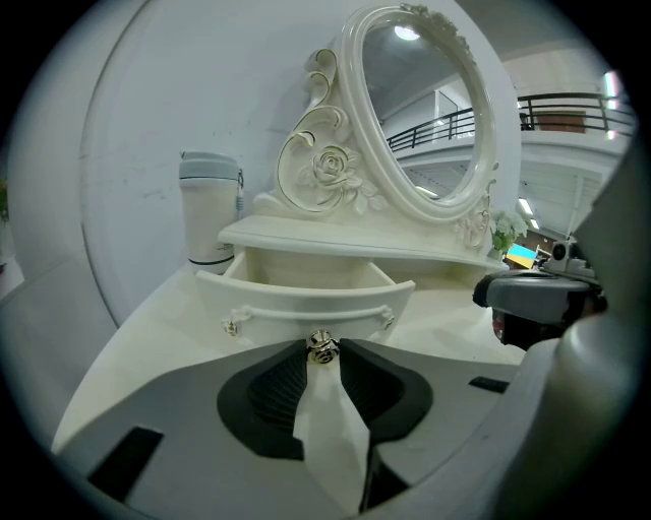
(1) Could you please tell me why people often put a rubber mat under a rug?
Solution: A rubber mat helps keep the rug from slipping on the floor.
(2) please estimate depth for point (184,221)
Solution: Estimated at 6.8 in.
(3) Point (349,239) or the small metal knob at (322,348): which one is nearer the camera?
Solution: The small metal knob at (322,348) is closest.
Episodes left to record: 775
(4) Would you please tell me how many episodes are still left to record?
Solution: There are 775 episodes left to record.
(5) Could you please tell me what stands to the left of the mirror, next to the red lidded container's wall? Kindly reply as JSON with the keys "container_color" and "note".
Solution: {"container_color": "white", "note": "The lidded container to the left of the mirror is white with a grayish-blue lid, not red, and it stands by a white wall."}
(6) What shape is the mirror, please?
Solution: Oval
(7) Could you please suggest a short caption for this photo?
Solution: Gripper at an ornate vanity
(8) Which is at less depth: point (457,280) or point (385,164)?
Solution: Point (385,164), it seems.
